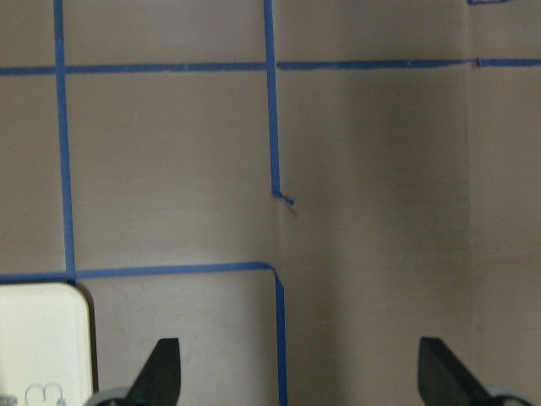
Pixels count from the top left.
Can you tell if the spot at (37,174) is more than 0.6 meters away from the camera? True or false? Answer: False.
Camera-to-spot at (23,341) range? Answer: 0.446 meters.
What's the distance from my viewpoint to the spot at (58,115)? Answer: 0.446 meters.
